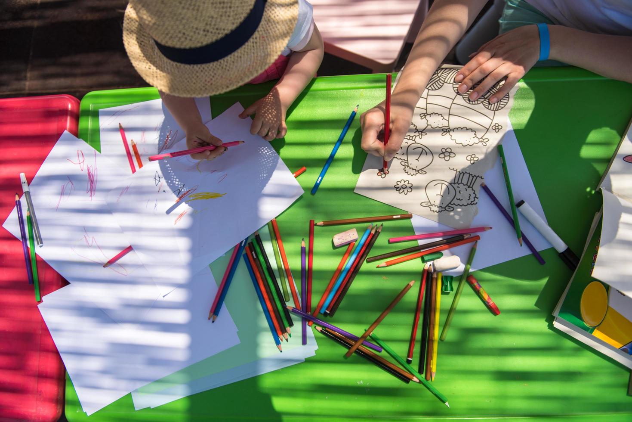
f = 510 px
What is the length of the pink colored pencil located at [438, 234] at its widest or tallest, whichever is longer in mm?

170 millimeters

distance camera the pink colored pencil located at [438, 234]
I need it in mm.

840 millimeters

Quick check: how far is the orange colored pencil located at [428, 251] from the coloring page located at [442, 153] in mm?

168 millimeters

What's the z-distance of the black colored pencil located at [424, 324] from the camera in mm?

817 millimeters

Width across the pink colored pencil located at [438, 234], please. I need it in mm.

7 millimeters

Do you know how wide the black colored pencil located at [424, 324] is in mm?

8 millimeters

